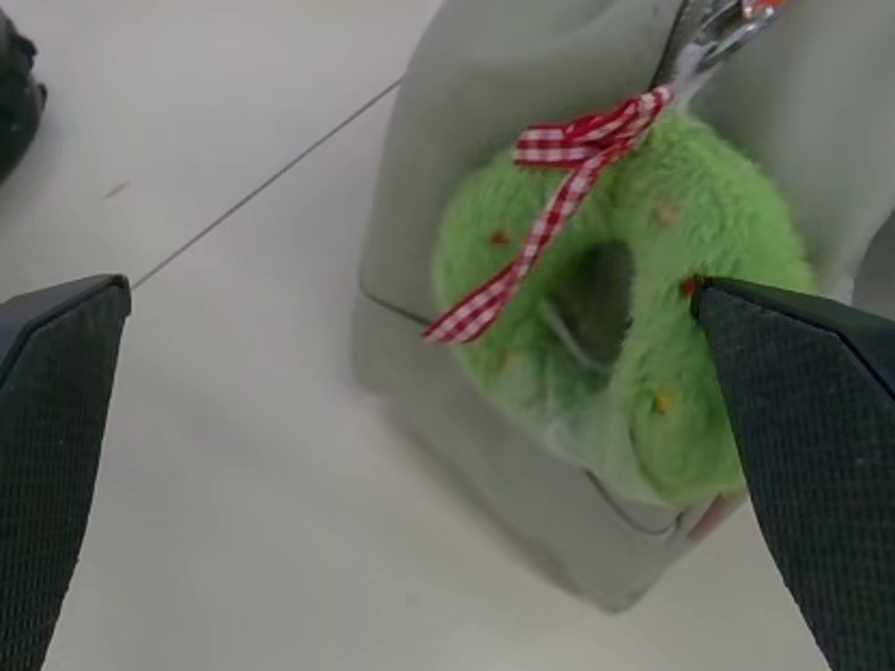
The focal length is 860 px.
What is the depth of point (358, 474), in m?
0.248
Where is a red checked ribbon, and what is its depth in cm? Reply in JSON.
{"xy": [588, 145], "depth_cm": 12.3}
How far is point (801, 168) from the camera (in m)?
0.122
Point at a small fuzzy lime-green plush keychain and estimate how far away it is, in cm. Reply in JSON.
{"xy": [685, 201], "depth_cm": 11.9}
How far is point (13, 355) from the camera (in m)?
0.074
